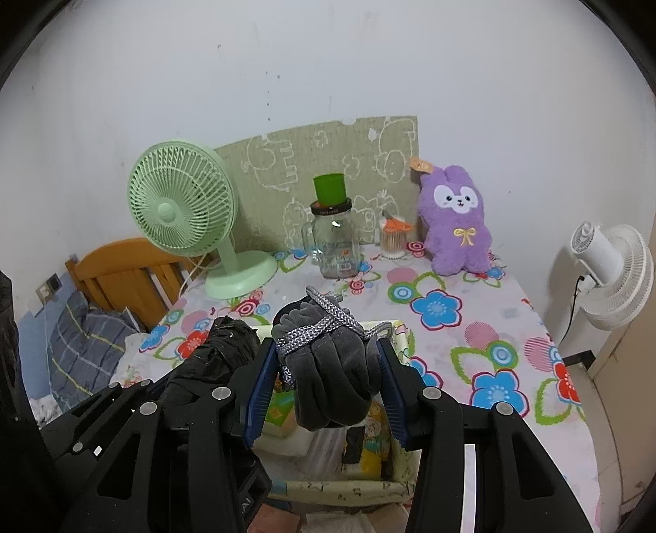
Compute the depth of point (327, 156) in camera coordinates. Roughly 48.2 centimeters.
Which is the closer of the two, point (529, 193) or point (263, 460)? Point (263, 460).
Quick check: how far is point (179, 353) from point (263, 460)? Roughly 25.3 centimeters.
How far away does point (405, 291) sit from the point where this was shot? Roughly 41.1 centimeters.
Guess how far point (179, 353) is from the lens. Roughly 36.7 centimeters.
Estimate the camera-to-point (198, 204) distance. Roughly 33.6 centimeters.
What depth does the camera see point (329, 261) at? Roughly 45.1 centimeters.
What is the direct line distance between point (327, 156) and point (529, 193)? Roughly 49.5 centimeters.
